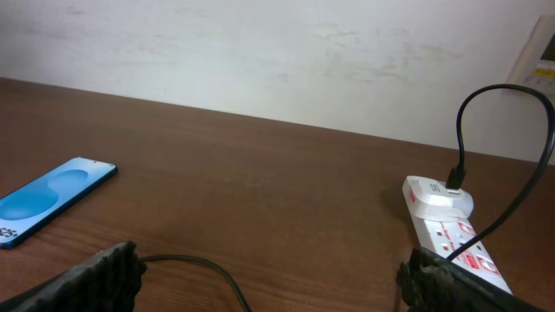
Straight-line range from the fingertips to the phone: 36.1 centimetres.
